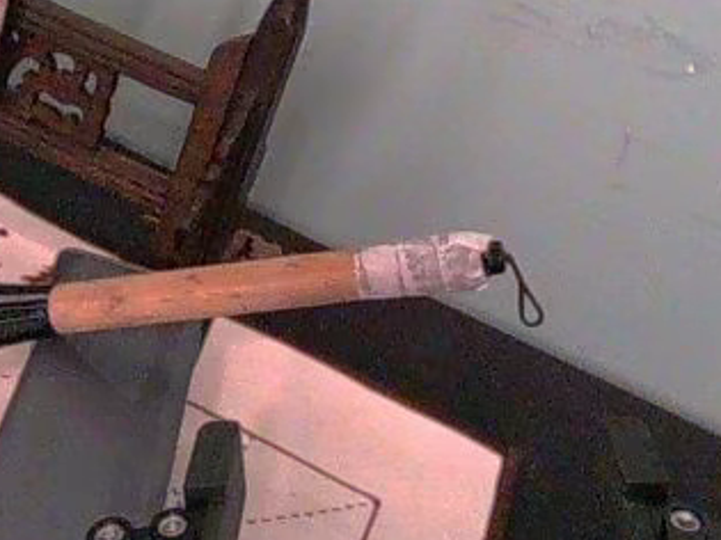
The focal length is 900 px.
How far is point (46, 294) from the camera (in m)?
0.24
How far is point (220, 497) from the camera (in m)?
0.15
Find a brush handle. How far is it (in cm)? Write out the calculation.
Location: (445, 264)
Opposite edges: (49, 315), (487, 258)
Size in the image = √((487 - 49)² + (315 - 258)²) = 442 px
Physical size ≈ 11.3 cm
Distance = focal length × physical size / size in the image = 900 × 11.3 / 442 = 23.0 cm
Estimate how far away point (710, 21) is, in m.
0.38
